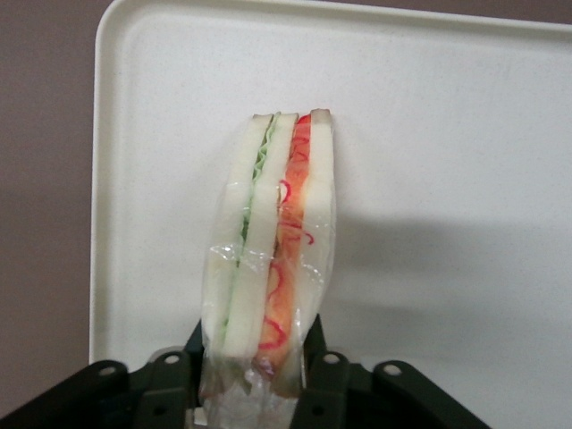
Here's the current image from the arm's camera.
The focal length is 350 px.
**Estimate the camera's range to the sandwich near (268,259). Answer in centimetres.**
13.7 centimetres

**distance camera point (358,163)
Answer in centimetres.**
20.6 centimetres

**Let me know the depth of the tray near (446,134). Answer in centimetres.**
20.0 centimetres

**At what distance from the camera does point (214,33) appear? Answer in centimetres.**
20.0 centimetres

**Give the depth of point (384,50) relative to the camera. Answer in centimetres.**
19.5 centimetres

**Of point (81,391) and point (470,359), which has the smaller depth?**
point (81,391)

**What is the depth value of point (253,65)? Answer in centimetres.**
20.2 centimetres

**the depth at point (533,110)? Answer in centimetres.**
19.4 centimetres

